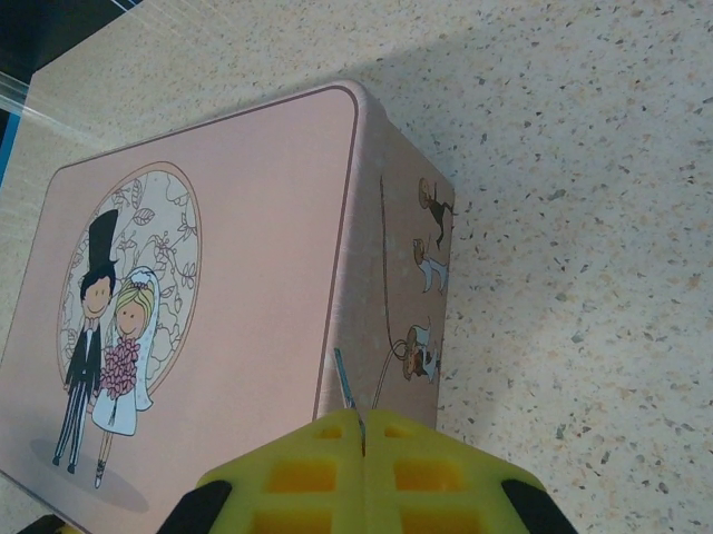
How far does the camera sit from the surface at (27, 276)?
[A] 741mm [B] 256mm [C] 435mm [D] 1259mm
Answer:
B
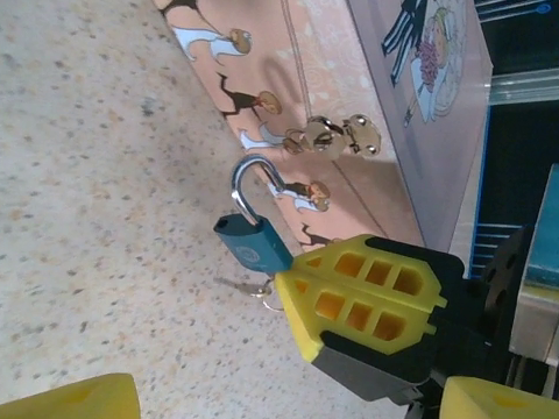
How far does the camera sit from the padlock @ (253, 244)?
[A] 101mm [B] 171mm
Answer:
B
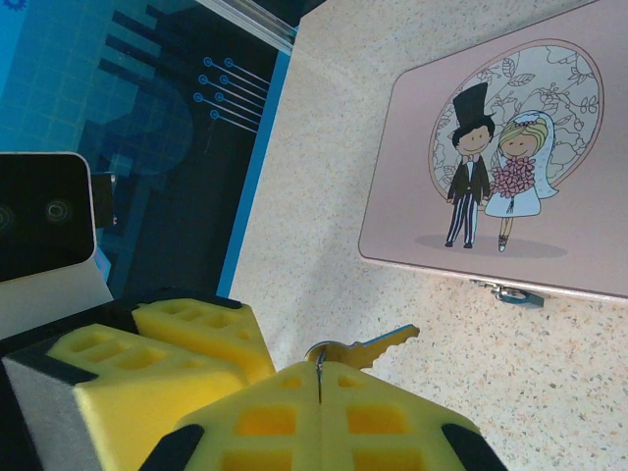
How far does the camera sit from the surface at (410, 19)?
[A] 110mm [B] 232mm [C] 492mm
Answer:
C
